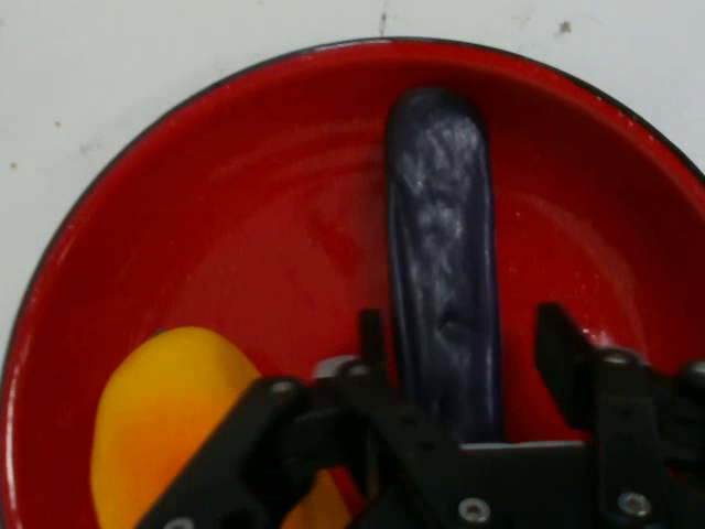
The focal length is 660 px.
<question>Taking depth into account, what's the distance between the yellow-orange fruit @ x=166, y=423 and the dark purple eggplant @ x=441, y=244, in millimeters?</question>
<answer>94 millimeters</answer>
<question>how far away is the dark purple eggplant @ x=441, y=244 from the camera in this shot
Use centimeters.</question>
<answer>19 centimeters</answer>
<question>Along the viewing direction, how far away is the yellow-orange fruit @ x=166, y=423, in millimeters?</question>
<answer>192 millimeters</answer>
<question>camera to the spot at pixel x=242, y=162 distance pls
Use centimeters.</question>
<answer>23 centimeters</answer>
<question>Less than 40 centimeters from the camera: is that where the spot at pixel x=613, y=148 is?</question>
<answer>Yes</answer>
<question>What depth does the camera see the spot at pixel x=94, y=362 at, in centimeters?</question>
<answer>23 centimeters</answer>
